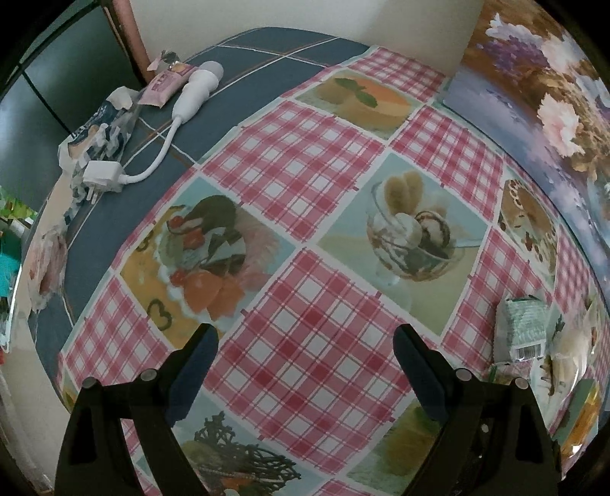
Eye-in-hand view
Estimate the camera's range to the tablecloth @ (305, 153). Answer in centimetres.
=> around 18.8 centimetres
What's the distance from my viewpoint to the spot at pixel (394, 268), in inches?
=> around 6.2 inches
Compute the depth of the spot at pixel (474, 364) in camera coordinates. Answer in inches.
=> around 5.2 inches
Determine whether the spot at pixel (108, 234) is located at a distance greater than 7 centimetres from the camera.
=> yes
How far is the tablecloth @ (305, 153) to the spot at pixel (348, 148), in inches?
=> around 1.6 inches
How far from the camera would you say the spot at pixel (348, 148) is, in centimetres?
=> around 19.0 centimetres
